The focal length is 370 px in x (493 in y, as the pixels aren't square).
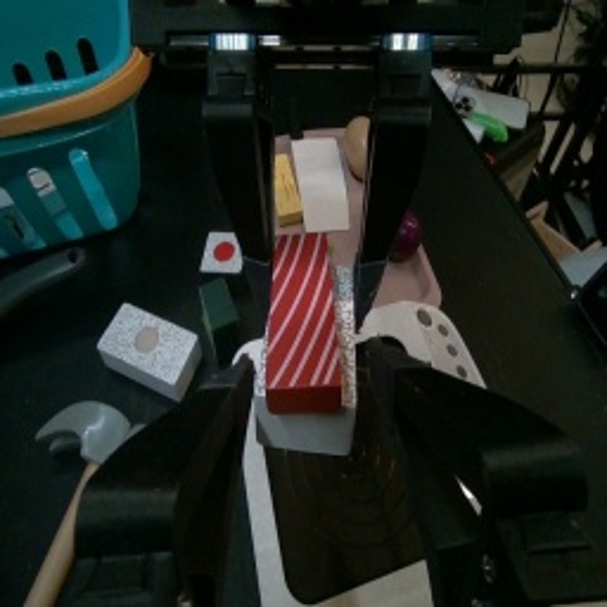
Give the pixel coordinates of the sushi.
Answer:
(309, 321)

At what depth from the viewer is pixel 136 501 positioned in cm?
7.0

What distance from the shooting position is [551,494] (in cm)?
7.2

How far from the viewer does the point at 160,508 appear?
2.72 inches

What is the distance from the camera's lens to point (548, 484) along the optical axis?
0.072 m

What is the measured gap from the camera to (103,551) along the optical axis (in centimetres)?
6.8

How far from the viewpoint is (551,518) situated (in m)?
0.072

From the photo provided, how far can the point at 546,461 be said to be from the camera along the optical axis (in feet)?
0.238

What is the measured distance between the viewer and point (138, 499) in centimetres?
7.0
